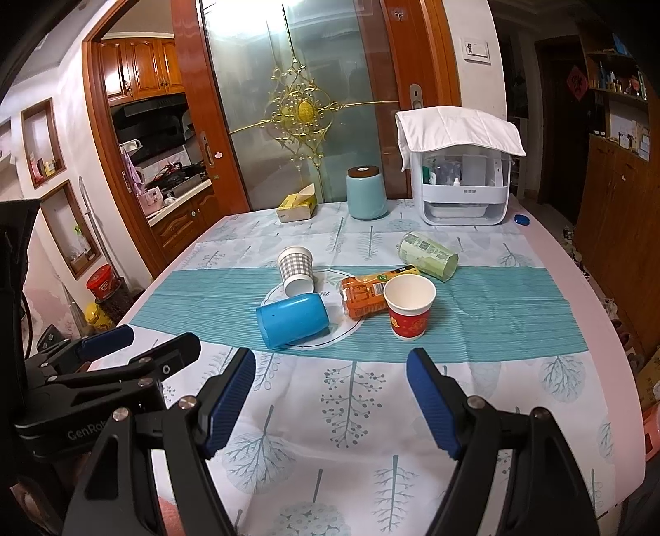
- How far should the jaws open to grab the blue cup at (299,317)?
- 6.3 cm
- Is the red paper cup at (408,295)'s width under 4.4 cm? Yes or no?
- no
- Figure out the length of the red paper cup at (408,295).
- 9.1 cm
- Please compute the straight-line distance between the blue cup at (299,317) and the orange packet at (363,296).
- 9.8 cm
